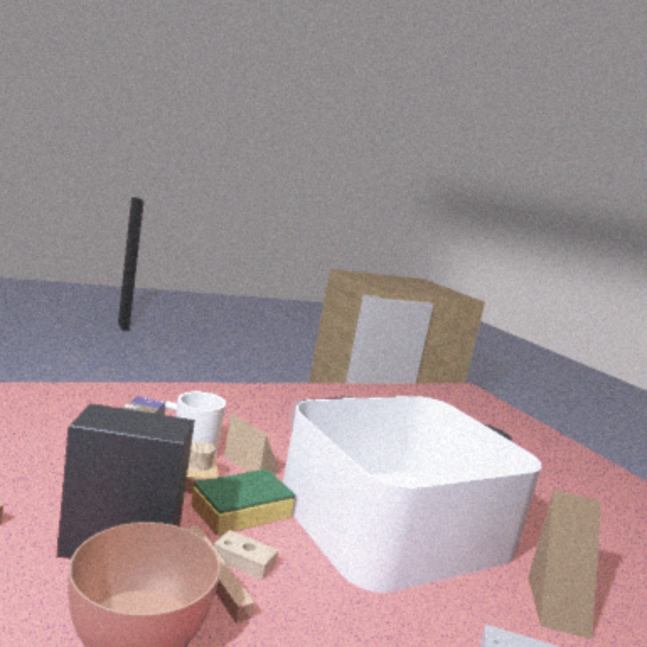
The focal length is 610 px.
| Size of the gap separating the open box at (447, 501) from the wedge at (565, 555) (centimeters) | 3.1 |
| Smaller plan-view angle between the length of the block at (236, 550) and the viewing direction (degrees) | 70 |
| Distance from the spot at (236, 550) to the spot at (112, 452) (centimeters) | 18.5 |
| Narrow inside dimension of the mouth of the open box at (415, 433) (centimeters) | 24.8 |
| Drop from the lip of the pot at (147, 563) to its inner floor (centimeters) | 6.8 |
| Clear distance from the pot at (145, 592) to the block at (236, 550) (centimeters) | 7.0 |
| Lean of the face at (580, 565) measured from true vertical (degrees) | 36 |
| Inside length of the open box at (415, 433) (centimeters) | 27.6 |
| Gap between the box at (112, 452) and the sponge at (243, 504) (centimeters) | 4.3 |
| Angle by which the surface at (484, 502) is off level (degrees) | 90 |
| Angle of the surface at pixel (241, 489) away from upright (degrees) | 90 |
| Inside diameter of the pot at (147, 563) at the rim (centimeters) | 13.1 |
